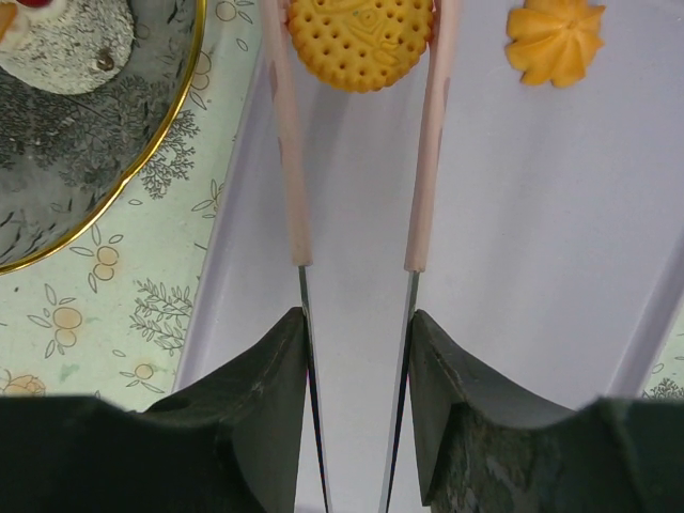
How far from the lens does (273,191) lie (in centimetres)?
21.0

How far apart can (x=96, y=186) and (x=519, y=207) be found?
0.629ft

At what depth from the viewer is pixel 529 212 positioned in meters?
0.215

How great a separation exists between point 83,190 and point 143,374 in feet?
0.296

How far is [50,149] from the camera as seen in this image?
0.205 meters

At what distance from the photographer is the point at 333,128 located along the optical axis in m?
0.206

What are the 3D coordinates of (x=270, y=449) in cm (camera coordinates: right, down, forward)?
(-1.3, 3.5, 8.3)

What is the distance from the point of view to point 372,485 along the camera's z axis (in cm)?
24.2

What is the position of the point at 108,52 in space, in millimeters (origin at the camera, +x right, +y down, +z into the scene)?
(-92, -81, 186)

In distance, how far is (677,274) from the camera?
22.1 centimetres

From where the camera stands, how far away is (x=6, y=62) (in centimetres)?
17.4

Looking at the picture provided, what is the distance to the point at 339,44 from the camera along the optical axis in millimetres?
142

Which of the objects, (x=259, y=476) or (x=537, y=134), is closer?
(x=259, y=476)

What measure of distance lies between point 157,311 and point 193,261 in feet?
0.100

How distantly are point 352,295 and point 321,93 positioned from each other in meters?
0.093

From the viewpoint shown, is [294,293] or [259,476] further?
[294,293]

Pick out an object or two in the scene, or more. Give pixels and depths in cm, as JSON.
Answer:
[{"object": "round biscuit", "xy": [360, 37], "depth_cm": 14.2}, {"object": "star-shaped biscuit", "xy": [555, 42], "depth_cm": 19.1}, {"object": "pale cupcake", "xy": [53, 32], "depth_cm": 16.8}]

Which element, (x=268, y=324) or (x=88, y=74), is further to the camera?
(x=268, y=324)
